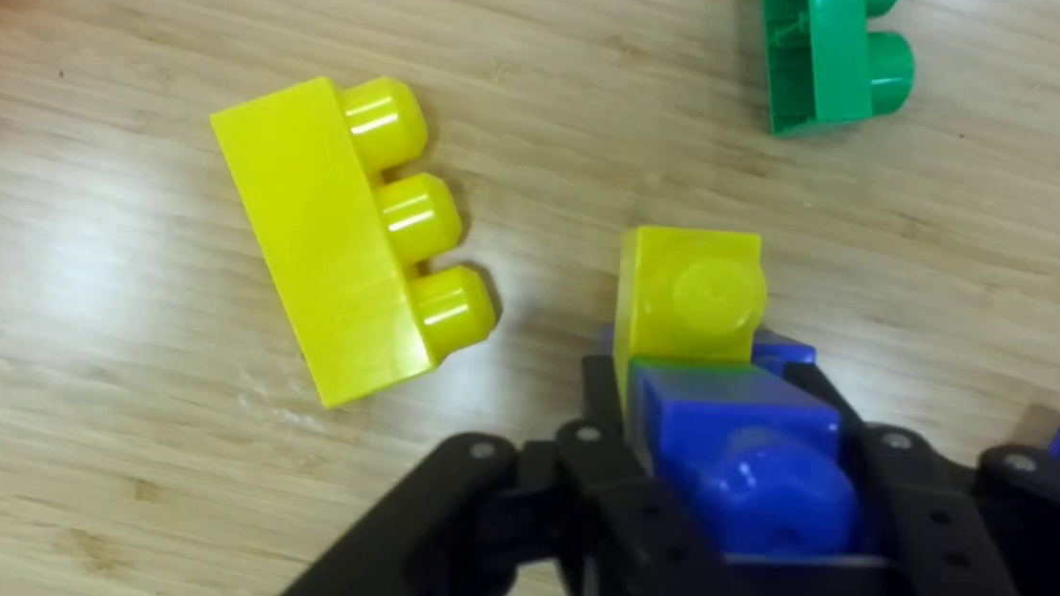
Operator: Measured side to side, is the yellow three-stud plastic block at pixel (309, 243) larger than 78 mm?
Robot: nope
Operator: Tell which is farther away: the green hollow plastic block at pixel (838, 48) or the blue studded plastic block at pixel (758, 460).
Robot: the green hollow plastic block
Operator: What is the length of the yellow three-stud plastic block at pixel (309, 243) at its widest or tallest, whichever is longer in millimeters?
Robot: 95 mm
